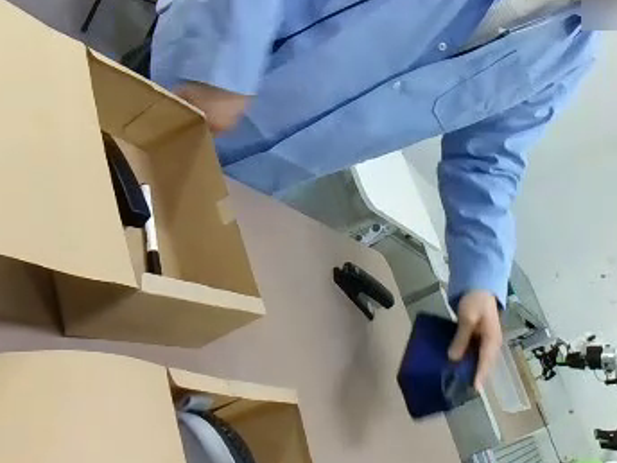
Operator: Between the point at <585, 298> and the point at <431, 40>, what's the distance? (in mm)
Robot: approx. 3021 mm
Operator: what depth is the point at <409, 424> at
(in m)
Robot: approx. 1.034 m
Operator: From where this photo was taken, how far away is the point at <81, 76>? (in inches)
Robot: approx. 20.5 in
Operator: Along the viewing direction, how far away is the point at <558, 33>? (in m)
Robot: approx. 0.769 m
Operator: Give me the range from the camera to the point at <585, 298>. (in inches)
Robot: approx. 133.5 in
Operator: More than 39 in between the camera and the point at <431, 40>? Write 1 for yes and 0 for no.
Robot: 0
